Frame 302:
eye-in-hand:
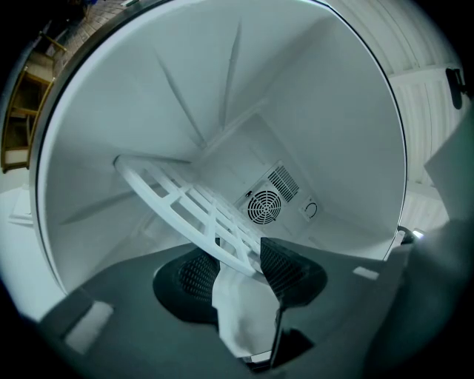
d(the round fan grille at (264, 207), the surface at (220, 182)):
10.9 cm
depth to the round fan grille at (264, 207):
24.0 cm
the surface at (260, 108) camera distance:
19.7 cm
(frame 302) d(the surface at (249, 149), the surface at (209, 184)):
10.9 cm
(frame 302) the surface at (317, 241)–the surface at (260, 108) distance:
35.1 cm
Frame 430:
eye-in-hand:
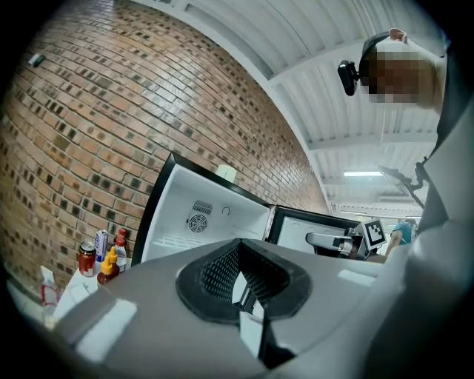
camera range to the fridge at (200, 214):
46.7 cm
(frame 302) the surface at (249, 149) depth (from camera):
22.4 cm
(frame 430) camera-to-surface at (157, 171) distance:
47.0 cm
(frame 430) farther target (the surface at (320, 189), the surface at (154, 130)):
The surface at (320, 189)
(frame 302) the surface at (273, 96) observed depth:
15.3 cm
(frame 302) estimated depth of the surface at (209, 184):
22.3 cm
